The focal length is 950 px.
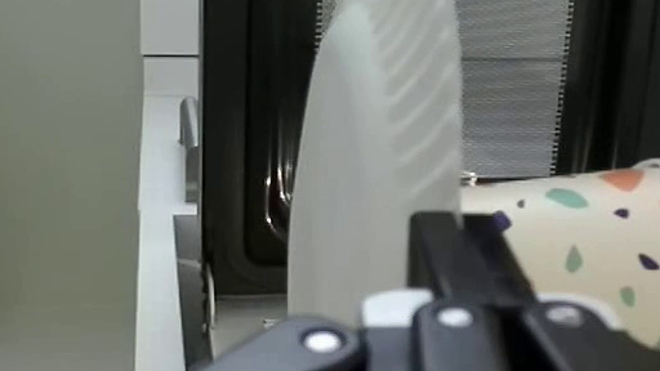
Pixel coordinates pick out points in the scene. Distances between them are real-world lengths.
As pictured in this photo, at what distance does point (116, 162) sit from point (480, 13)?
2.801 ft

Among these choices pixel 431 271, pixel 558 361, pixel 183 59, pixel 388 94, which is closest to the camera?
pixel 558 361

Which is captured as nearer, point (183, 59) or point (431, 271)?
point (431, 271)

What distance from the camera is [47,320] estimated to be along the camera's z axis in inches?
50.63

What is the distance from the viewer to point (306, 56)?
489mm

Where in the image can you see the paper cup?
(614,235)

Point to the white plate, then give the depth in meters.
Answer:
(364, 144), 0.189 meters

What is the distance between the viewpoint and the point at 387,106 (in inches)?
7.40

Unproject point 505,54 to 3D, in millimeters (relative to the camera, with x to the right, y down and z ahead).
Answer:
(95, -71, 517)

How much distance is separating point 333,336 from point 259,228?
0.378 metres

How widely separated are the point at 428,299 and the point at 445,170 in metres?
0.046

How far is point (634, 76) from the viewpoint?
0.513 meters

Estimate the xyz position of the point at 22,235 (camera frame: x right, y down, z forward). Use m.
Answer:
(-0.422, 0.068, 1.274)

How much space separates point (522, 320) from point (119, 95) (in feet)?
3.844

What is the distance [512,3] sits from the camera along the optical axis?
509 mm

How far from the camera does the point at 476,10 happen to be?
50.6cm

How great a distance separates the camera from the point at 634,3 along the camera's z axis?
1.639ft

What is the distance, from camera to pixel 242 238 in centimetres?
49.7

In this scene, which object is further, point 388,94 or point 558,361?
point 388,94
